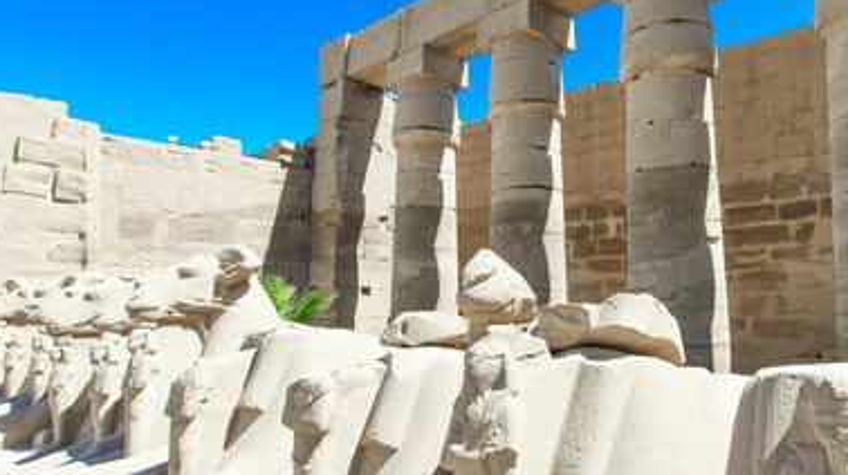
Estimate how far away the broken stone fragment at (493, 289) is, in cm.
261.7
